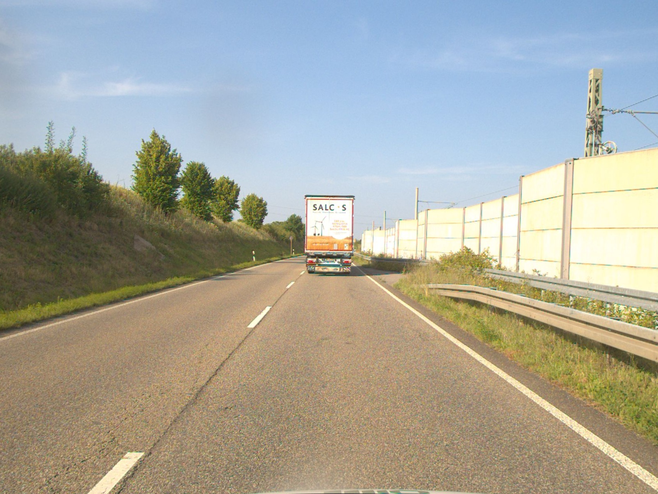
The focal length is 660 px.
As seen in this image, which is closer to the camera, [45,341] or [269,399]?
[269,399]

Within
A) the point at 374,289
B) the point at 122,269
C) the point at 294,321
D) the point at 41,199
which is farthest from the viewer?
the point at 122,269

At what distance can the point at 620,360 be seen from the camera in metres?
8.20

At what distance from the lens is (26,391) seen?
22.5ft

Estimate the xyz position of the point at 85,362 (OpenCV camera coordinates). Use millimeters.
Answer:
(-3120, 1415, 8578)

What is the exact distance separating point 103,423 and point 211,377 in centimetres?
212

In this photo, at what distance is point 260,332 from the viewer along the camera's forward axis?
464 inches

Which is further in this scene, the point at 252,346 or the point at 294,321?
the point at 294,321

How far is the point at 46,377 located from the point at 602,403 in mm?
5981

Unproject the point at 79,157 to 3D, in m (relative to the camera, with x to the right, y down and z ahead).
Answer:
(-12.50, -4.28, 33.43)

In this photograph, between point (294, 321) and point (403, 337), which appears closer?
point (403, 337)

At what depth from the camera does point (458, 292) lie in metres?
16.3

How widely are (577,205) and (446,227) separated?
27.5m

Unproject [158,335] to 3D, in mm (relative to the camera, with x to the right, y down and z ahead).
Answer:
(-2847, 1416, 11180)

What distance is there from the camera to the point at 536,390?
7191 mm

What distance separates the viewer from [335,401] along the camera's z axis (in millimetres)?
6674

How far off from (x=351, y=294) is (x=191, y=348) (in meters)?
11.6

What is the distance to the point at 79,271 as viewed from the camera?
76.5 feet

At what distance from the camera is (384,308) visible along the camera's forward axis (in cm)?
1657

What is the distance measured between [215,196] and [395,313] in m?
57.4

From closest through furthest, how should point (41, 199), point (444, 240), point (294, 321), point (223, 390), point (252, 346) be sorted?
point (223, 390)
point (252, 346)
point (294, 321)
point (41, 199)
point (444, 240)

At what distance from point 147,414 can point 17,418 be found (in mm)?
1095

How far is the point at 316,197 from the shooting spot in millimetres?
34042
